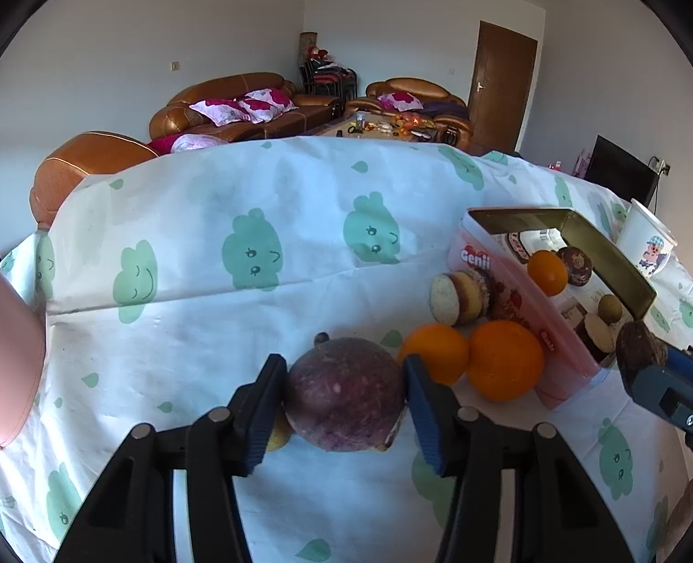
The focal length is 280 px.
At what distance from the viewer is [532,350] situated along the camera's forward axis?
118mm

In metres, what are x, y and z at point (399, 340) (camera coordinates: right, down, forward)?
(0.031, 0.034, 0.158)

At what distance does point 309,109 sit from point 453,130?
1.635m

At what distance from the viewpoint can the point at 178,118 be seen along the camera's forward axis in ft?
5.347

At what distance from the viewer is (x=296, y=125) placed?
2.252m

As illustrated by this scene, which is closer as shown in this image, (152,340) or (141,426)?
(141,426)

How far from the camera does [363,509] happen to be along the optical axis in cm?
9.0

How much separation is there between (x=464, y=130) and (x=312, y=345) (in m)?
3.391

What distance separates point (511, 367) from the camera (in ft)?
0.370

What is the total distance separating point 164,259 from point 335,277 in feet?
0.423

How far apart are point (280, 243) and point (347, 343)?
120 mm

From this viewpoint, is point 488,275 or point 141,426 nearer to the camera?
point 141,426

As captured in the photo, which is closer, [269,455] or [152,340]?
[269,455]

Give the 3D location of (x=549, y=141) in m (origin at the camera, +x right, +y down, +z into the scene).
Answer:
(2.563, -1.793, 2.483)

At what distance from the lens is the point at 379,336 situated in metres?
0.159

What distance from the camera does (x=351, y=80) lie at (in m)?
3.262

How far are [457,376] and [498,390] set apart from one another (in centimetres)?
2.3

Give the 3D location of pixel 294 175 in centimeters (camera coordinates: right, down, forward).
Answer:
(-4.1, -8.4, 20.4)

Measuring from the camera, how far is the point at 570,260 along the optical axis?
20.0cm

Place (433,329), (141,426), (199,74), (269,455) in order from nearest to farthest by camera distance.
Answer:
(141,426)
(269,455)
(433,329)
(199,74)

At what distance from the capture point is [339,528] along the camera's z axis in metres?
0.083

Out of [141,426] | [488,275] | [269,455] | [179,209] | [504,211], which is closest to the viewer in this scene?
[141,426]

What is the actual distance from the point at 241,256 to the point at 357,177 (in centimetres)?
10.9
